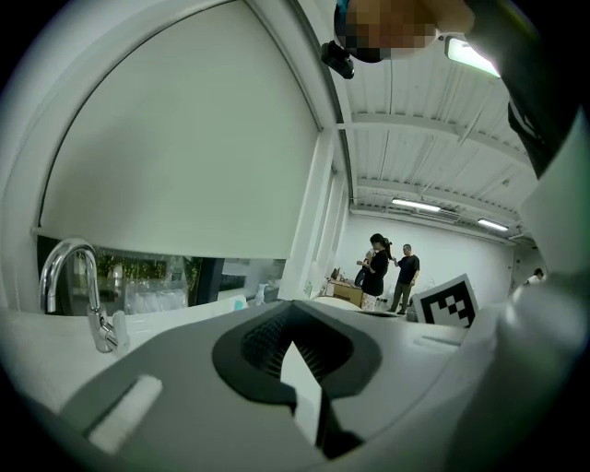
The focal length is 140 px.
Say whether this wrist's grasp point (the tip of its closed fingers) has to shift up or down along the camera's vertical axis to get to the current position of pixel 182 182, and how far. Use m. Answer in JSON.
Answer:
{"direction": "up", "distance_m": 0.239}

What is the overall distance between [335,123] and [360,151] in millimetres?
969

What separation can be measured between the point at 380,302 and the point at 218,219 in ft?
15.19

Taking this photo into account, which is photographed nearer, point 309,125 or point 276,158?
point 276,158

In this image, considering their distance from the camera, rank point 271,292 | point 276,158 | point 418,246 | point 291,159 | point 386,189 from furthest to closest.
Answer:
point 418,246
point 386,189
point 271,292
point 291,159
point 276,158

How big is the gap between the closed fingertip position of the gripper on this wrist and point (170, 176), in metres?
0.57

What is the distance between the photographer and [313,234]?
141.2cm

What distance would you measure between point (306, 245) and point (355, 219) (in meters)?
3.27

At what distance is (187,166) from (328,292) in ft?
7.23

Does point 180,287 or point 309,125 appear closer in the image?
point 180,287

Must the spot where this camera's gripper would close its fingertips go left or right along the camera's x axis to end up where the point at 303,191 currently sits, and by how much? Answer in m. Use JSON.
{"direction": "right", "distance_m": 0.118}

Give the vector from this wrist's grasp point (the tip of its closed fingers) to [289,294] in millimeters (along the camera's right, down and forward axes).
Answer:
(-23, 574, 1226)

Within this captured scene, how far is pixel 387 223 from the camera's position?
3674 millimetres

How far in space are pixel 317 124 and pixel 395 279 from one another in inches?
169.98

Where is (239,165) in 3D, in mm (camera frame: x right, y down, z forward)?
(-263, -340, 637)

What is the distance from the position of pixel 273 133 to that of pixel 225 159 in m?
0.44

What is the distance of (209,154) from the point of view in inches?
19.18

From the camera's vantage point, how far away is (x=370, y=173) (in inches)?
104.86

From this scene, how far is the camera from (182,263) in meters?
0.72

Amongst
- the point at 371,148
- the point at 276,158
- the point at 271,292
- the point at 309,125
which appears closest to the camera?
the point at 276,158

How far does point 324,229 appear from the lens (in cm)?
234.1

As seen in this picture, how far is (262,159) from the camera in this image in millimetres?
771

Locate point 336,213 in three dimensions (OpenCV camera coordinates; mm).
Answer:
(772, -336, 2328)

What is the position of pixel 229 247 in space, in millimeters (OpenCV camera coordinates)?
(-322, 77, 682)

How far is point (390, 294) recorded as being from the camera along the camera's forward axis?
3.36 meters

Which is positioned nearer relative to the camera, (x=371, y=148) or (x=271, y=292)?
(x=271, y=292)

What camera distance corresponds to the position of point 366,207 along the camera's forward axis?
384.1 centimetres
